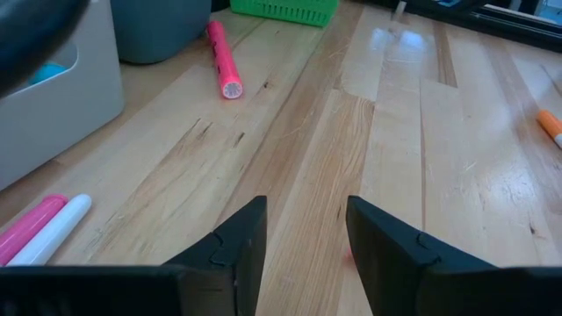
What forward distance along the tool axis separates the fingertips from the pink marker at <222, 61>? -> Still 176 millimetres.
Sideways, where's the pink marker at <222, 61> compared to the fingertips? -> From here, 66 millimetres to the left.
